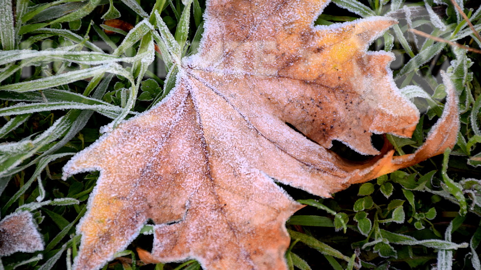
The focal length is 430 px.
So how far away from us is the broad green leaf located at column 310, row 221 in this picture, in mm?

201 mm

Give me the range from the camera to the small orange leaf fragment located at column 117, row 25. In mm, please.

206 mm

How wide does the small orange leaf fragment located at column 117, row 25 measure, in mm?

7 mm

